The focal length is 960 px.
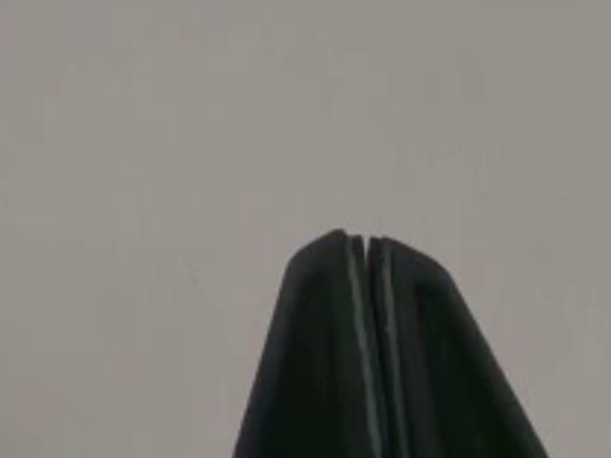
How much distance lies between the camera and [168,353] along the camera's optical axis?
31.9 centimetres

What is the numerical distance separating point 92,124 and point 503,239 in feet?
0.562

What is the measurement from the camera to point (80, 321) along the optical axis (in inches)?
12.91

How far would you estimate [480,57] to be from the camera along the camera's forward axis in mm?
421

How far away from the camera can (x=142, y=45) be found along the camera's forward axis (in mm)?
431

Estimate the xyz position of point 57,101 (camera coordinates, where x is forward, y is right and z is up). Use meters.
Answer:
(0.405, -0.104, 0.053)

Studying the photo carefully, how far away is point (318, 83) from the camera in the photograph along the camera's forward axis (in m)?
0.411

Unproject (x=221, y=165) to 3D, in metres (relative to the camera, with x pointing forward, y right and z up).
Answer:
(0.378, -0.033, 0.024)

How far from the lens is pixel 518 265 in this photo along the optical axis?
0.342m

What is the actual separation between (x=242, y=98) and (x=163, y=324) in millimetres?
118

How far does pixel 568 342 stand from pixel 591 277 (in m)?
0.030

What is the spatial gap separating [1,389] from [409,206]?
15.9 cm

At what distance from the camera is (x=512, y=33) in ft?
1.416

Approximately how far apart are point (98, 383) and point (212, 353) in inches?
1.52

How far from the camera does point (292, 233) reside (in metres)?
0.354

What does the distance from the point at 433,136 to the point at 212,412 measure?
0.150 meters

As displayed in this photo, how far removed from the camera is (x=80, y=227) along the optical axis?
35.6cm

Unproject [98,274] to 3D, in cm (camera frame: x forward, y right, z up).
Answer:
(34.2, -7.4, -1.6)
